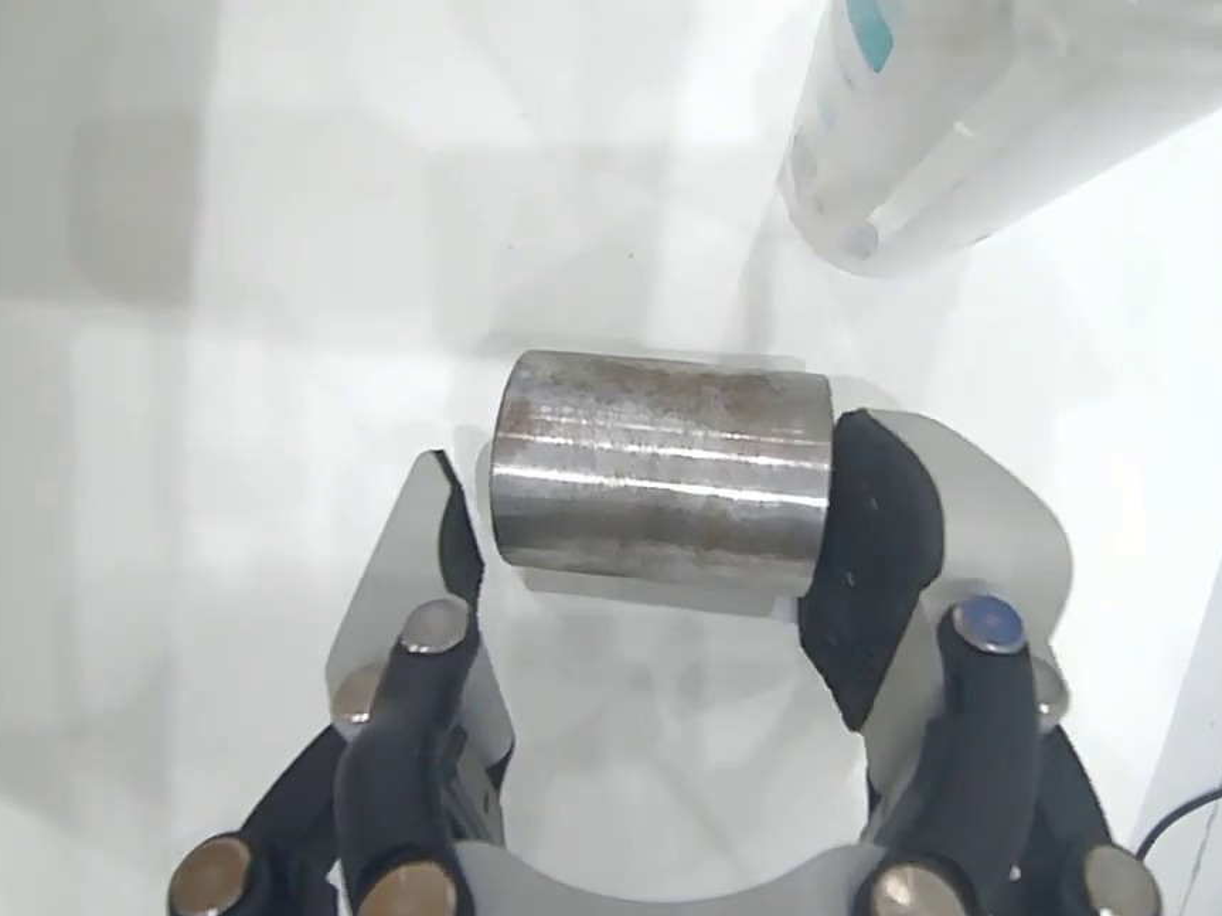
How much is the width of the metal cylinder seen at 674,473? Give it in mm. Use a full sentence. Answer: To fit around the metal cylinder seen at 674,473, the fingers should spread 36mm.
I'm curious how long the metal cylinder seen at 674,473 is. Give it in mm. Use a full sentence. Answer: The longest measurement of the metal cylinder seen at 674,473 is around 53mm.
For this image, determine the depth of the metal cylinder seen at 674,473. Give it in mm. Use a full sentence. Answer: The distance from the camera to the metal cylinder seen at 674,473 is 106mm.
